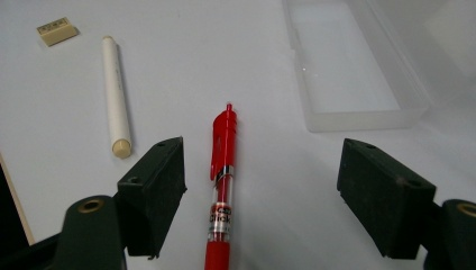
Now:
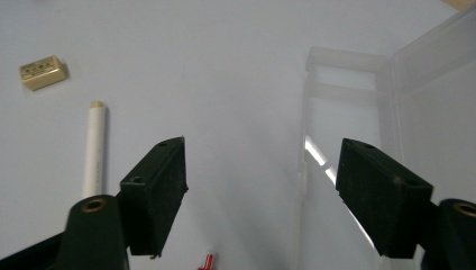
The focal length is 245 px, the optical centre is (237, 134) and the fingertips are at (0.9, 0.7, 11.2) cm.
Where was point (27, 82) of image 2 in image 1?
[44, 36]
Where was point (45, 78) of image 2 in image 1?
[60, 32]
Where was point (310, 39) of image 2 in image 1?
out of view
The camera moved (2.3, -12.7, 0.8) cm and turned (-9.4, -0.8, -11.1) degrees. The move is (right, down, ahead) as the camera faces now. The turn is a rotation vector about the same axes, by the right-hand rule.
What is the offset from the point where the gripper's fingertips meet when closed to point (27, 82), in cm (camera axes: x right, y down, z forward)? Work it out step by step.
In image 1: (44, 36)
Lens distortion: small
Corrected for the turn = (44, 36) rotated by (9.4, 0.8, 11.1) degrees = (59, -53)
Disparity in y = -53 - 82 = -135 px
Pixels from centre = -53 - 134 = -187 px
Depth = (focal length * move down - pixels from centre * move ahead) / disparity = (245 * (-12.7) - (-187) * 0.8) / (-135) = (-3111.5 - (-149.6)) / (-135) = -2961.9 / (-135) = 21.9 cm
Right of the camera ≈ -19.0 cm
Down from the camera ≈ -4.7 cm
From the fingertips = (right, down, depth) - fingertips = (-19.0, -4.7, 21.9) - (0.9, 0.7, 11.2) = (-19.9, -5.4, 10.7) cm
Between the fingers? no
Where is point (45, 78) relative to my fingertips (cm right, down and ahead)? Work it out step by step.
In image 1: (60, 32)
Lens distortion: small
Corrected for the turn = (60, 32) rotated by (9.4, 0.8, 11.1) degrees = (77, -54)
Disparity in y = -54 - 78 = -132 px
Pixels from centre = -54 - 134 = -188 px
Depth = (focal length * move down - pixels from centre * move ahead) / disparity = (245 * (-12.7) - (-188) * 0.8) / (-132) = (-3111.5 - (-150.4)) / (-132) = -2961.1 / (-132) = 22.4 cm
Right of the camera ≈ -17.8 cm
Down from the camera ≈ -5.2 cm
From the fingertips = (right, down, depth) - fingertips = (-17.8, -5.2, 22.4) - (0.9, 0.7, 11.2) = (-18.7, -5.9, 11.2) cm
Between the fingers? no
